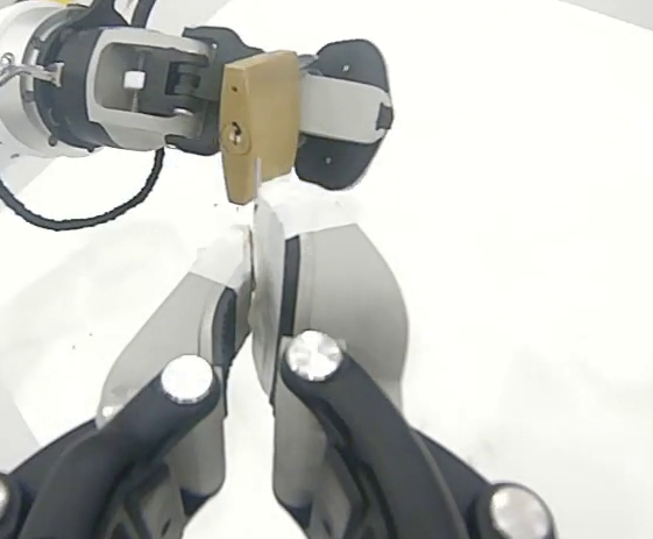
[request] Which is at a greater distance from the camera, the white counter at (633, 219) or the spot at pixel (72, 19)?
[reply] white counter at (633, 219)
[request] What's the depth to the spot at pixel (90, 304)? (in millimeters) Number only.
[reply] 467
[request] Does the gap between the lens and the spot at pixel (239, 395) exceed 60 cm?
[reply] no
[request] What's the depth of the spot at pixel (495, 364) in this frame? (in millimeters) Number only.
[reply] 394
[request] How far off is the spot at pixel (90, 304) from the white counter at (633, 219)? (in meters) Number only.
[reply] 0.423
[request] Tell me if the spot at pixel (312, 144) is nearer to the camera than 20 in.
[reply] yes
